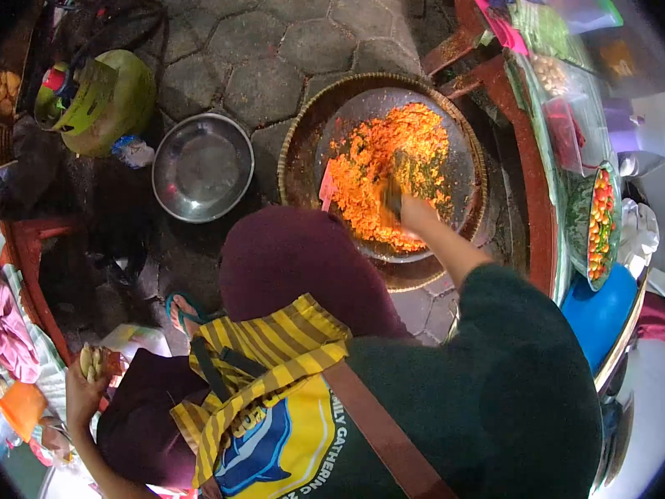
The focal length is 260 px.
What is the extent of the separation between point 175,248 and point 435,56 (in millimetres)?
855

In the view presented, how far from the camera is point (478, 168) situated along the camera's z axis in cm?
65.1

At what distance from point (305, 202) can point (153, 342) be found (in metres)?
0.519

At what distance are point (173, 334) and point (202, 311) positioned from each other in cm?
14.8

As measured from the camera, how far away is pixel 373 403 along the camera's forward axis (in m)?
0.170

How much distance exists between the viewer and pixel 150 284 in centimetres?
56.6

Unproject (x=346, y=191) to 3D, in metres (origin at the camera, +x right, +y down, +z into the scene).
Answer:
(0.029, -0.125, 0.545)

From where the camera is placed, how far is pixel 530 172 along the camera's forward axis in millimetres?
406

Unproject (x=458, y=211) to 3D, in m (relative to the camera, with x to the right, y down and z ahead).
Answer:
(0.323, -0.098, 0.594)

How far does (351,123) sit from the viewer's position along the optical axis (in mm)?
508

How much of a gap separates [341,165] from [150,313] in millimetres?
657

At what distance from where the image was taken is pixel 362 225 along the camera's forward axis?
55.3 cm

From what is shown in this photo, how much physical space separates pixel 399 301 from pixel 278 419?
22.26 inches

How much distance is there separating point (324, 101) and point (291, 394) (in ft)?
1.941

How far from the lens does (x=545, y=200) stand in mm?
383

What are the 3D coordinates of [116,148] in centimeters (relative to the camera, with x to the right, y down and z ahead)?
(-47.6, -22.4, 37.8)

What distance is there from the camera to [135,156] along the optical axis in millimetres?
439

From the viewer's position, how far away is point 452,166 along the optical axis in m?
0.580
